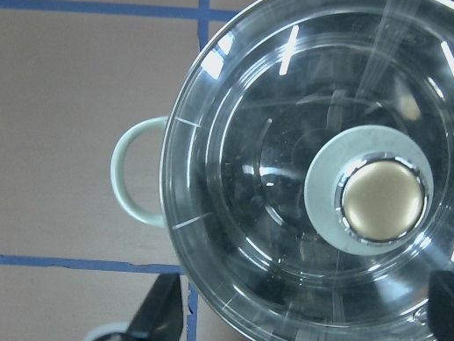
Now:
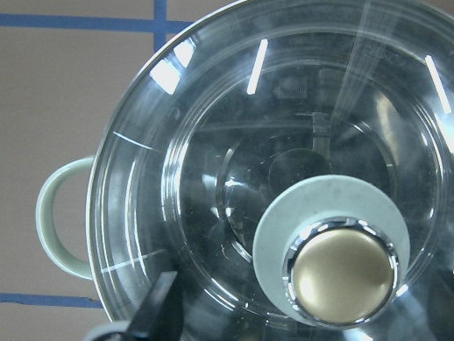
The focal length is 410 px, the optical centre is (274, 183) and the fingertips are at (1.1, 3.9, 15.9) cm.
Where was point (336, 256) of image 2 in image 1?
[378, 184]
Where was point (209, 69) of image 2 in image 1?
[250, 52]
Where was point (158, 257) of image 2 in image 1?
[210, 216]
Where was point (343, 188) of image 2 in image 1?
[380, 135]
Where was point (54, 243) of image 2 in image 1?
[127, 198]
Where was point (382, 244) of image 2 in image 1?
[414, 174]
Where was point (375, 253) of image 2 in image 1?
[409, 181]
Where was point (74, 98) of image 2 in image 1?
[125, 77]
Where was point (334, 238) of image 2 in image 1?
[376, 169]
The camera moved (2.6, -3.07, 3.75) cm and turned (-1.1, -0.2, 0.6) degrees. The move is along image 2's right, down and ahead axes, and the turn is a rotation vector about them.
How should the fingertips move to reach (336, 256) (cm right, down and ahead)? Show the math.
In image 1: (378, 184)
Lens distortion: small
Corrected for the turn = (378, 184) rotated by (1.1, 0.2, -0.6) degrees = (380, 175)
Shift in y = 175 - 256 = -81 px
Pixels from centre = 175 - 183 = -8 px
Depth = (focal length × move down - pixels from centre × move ahead) / shift = (410 × (-3.07) - (-8) × 3.75) / (-81) = (-1258.7 - (-30)) / (-81) = -1228.7 / (-81) = 15.2 cm
Right of the camera = (x - centre x) × depth / focal length = (336 - 274) × 15.2 / 410 = 2.3 cm
Down from the camera = (y - centre y) × depth / focal length = (256 - 183) × 15.2 / 410 = 2.7 cm
From the fingertips = (right, down, depth) - fingertips = (2.3, 2.7, 15.2) - (1.1, 3.9, 15.9) = (1.2, -1.2, -0.7) cm
Is that point where the fingertips would close? maybe
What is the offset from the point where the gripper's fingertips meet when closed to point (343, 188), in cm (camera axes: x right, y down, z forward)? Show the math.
In image 1: (380, 135)
Lens distortion: small
Corrected for the turn = (380, 135) rotated by (1.1, 0.2, -0.6) degrees = (381, 126)
Shift in y = 126 - 188 = -62 px
Pixels from centre = 126 - 183 = -57 px
Depth = (focal length × move down - pixels from centre × move ahead) / shift = (410 × (-3.07) - (-57) × 3.75) / (-62) = (-1258.7 - (-213.75)) / (-62) = -1044.95 / (-62) = 16.9 cm
Right of the camera = (x - centre x) × depth / focal length = (343 - 274) × 16.9 / 410 = 2.8 cm
Down from the camera = (y - centre y) × depth / focal length = (188 - 183) × 16.9 / 410 = 0.2 cm
From the fingertips = (right, down, depth) - fingertips = (2.8, 0.2, 16.9) - (1.1, 3.9, 15.9) = (1.7, -3.7, 1.0) cm
Is that point where the fingertips would close? no
